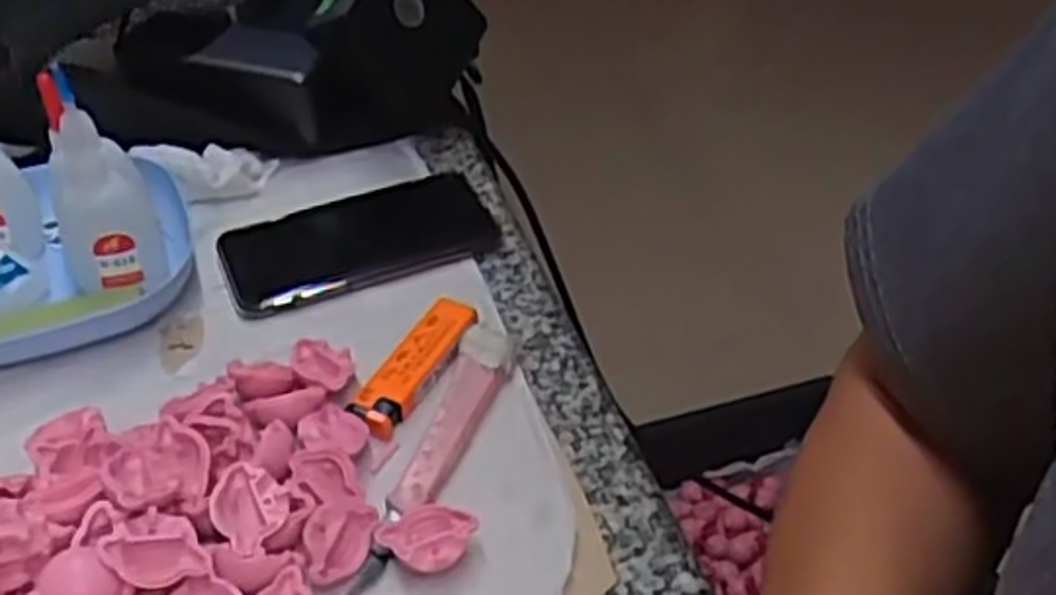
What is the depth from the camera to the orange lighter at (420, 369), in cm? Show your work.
Edges: (466, 303), (366, 424)
Physical size parallel to the image plane ≈ 7.1 cm
Size in the image = √((466 - 366)² + (424 - 303)²) = 157 px
Focal length ≈ 1090 px
Distance from the camera = focal length × physical size / size in the image = 1090 × 7.1 / 157 = 49.3 cm
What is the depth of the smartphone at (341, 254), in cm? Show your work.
Edges: (225, 282), (485, 207)
Physical size parallel to the image plane ≈ 14.0 cm
Size in the image = √((485 - 225)² + (282 - 207)²) = 271 px
Distance from the camera = focal length × physical size / size in the image = 1090 × 14.0 / 271 = 56.3 cm
